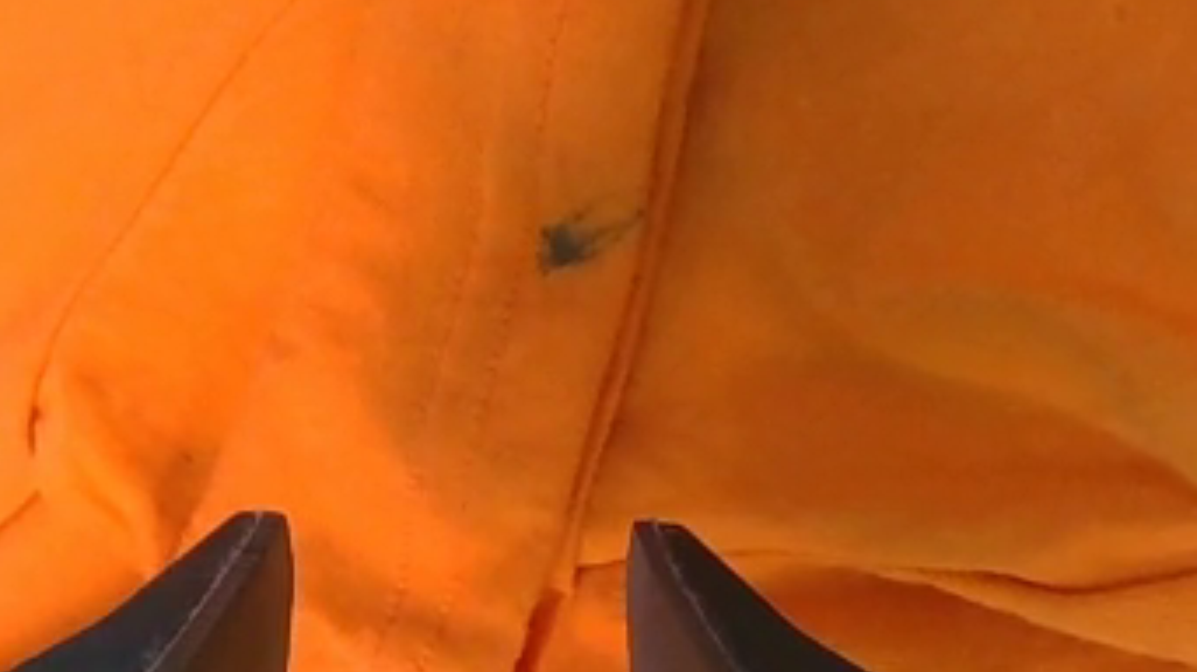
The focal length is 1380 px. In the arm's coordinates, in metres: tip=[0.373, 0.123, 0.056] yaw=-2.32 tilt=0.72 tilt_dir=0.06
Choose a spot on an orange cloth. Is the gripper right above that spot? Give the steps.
Orange cloth: pixel (887, 68)
Spot straight below the gripper: (555, 476)
Gap right in the picture ≈ 0.033 m
Gap up in the picture ≈ 0.053 m
Picture right, in the arm's axes = (cos(yaw), sin(yaw)) = (cos(-2.32), sin(-2.32)) = (-0.681, -0.732)
Picture up, in the arm's axes = (-sin(yaw), cos(yaw)) = (0.732, -0.681)
Move = gap right × picture right + gap up × picture up = 0.033 × (-0.681, -0.732) + 0.053 × (0.732, -0.681) = (0.016, -0.060) m
Goal = tip + move = (0.373, 0.123) + (0.016, -0.060) = (0.389, 0.063) m
Distance to move = √(0.016² + (-0.060)²) = 0.062 m
Lined up (within 0.02 m)? 0.062 ≥ 0.02, so no
